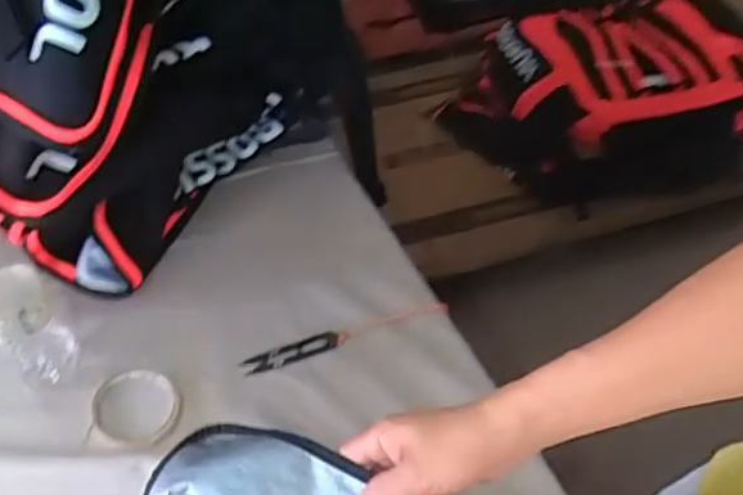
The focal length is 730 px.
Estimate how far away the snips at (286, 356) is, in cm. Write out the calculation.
Edges: (243, 368), (344, 334)
True span ≈ 10.7 cm
Apparent span = √((344 − 243)² + (368 − 334)²) = 107 px
Distance = focal length × true span / apparent span = 730 × 10.7 / 107 = 73.0 cm
